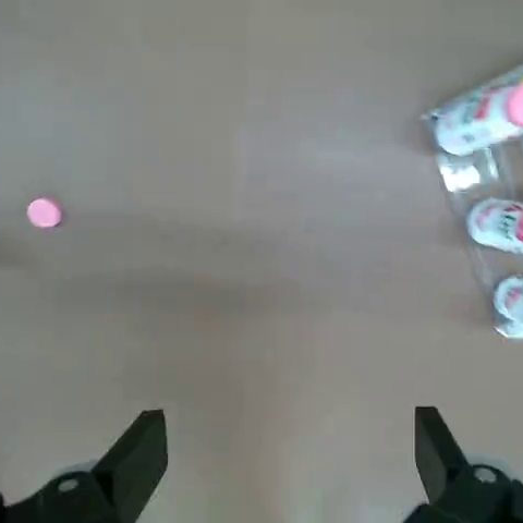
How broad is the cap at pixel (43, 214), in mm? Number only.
50

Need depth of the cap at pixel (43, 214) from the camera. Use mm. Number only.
588

